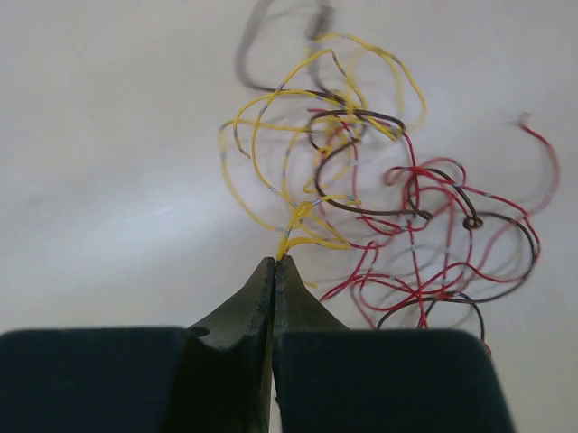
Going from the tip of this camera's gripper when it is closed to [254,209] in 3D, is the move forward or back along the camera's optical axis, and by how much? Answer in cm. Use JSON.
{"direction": "forward", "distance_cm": 4.9}

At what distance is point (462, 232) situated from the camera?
19.4 centimetres

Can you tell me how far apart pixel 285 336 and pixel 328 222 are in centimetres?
16.5

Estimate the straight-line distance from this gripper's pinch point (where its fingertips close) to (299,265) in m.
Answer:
0.051

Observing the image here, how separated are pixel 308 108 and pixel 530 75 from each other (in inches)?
4.64

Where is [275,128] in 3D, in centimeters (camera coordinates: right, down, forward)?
(-0.9, -4.9, 19.4)

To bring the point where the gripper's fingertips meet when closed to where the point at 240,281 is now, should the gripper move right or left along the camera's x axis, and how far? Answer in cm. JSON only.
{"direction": "left", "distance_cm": 2.3}

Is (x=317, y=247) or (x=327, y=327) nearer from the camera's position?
(x=327, y=327)

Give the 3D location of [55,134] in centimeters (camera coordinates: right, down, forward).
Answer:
(-13.3, -4.8, 19.9)

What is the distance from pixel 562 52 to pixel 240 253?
0.200 m

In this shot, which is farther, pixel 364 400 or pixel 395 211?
pixel 395 211

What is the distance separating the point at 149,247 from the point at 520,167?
0.684 feet

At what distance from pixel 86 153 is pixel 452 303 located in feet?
0.727

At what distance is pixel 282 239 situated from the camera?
0.650ft

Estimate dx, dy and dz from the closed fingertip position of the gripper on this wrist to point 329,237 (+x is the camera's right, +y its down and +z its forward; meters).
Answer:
(0.026, -0.009, 0.048)

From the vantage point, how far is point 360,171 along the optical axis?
0.193m

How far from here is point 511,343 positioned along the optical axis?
0.198 metres

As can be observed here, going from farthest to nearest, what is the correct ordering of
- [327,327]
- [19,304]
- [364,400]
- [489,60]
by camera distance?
[19,304]
[489,60]
[327,327]
[364,400]

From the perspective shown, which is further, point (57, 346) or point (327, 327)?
point (327, 327)

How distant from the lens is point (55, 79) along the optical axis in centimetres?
19.6

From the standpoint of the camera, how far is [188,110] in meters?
0.195

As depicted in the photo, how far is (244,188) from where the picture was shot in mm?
197

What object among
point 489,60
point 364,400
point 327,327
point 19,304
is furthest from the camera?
point 19,304

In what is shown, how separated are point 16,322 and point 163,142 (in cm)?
13.9

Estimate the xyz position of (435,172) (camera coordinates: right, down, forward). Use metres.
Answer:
(0.078, -0.025, 0.192)

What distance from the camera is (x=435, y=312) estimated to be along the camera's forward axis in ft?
0.650

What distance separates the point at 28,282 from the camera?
0.679 feet
